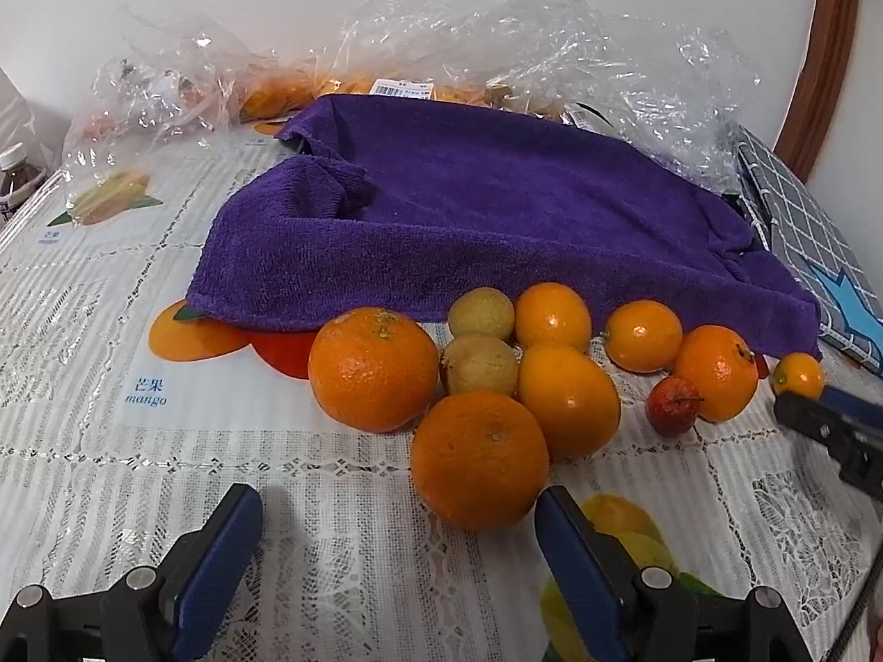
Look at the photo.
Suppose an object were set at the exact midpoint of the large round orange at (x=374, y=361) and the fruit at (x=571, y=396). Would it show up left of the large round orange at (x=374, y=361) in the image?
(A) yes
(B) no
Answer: B
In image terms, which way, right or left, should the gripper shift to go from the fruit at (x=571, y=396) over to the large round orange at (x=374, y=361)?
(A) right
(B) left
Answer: B
